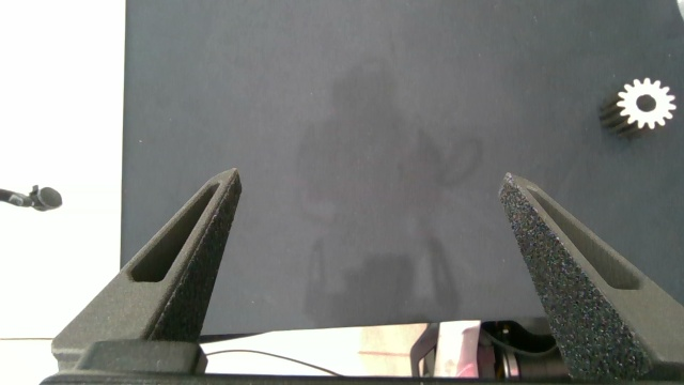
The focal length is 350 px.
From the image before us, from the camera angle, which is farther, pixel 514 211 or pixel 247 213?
pixel 247 213

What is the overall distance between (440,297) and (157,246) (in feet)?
0.86

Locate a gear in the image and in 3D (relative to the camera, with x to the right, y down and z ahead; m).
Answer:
(644, 105), at (0.251, -0.072, 0.284)

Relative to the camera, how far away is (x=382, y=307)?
0.991ft

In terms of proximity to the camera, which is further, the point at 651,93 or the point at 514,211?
the point at 651,93

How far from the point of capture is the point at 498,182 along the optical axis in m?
0.30

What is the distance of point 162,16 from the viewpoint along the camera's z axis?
0.36 metres

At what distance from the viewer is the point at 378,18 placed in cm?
33.9

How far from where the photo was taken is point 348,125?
328 millimetres

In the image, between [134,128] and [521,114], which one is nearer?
[521,114]

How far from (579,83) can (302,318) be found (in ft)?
1.06

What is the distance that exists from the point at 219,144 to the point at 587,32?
359 mm

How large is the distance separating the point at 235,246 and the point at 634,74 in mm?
390

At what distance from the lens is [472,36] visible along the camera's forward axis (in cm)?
32.6

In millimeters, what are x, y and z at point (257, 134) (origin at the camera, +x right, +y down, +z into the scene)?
(-82, -56, 336)

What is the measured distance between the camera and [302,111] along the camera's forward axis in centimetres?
33.5

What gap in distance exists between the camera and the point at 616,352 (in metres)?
0.07

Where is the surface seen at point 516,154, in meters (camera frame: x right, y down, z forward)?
(0.155, -0.033, 0.307)
